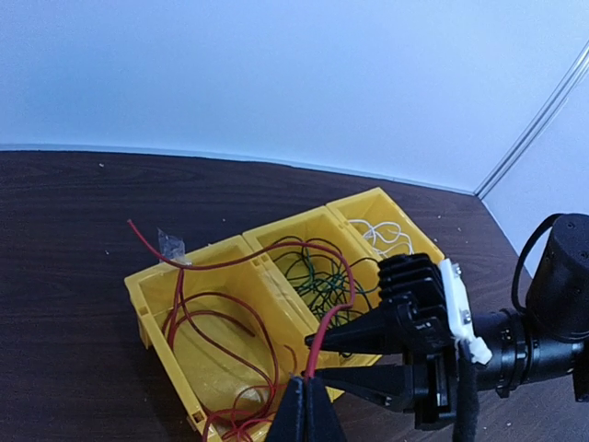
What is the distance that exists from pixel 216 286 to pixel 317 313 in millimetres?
121

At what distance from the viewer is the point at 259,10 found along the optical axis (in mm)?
344

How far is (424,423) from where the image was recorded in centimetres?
14.9

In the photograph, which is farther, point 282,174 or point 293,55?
point 282,174

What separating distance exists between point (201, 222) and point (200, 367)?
188 mm

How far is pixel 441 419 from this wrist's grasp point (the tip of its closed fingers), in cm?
10.7

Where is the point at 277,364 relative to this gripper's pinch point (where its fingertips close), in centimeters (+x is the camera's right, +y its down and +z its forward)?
(-2.6, 7.8, 19.2)

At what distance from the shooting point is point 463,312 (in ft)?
0.391

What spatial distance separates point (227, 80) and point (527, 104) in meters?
0.708

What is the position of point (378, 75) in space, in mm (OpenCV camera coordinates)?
(129, -263, 469)

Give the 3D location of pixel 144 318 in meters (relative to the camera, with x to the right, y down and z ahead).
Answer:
(-0.120, 0.066, 0.207)

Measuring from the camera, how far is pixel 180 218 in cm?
37.7

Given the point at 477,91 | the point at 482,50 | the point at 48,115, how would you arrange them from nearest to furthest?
the point at 48,115
the point at 482,50
the point at 477,91

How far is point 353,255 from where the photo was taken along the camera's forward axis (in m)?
0.342

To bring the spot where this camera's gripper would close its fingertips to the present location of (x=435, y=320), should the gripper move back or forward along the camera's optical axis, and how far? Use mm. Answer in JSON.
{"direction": "forward", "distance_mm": 21}

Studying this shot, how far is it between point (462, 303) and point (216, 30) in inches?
16.64

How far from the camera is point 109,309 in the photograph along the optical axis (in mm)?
267

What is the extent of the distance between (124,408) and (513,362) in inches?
12.19

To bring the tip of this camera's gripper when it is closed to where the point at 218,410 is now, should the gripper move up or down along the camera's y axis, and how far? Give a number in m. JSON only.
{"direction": "down", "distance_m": 0.113}

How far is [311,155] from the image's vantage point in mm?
573

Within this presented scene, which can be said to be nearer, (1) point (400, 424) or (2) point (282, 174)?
(1) point (400, 424)

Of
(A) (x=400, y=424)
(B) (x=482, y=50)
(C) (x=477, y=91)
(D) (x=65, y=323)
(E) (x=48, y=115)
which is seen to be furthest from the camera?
(C) (x=477, y=91)

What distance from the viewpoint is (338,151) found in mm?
583

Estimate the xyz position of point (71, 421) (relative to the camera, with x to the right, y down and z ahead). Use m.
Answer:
(-0.203, 0.168, 0.184)

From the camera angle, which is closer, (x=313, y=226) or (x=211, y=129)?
(x=313, y=226)

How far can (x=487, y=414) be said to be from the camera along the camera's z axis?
0.334 metres

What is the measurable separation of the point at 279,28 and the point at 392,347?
415 millimetres
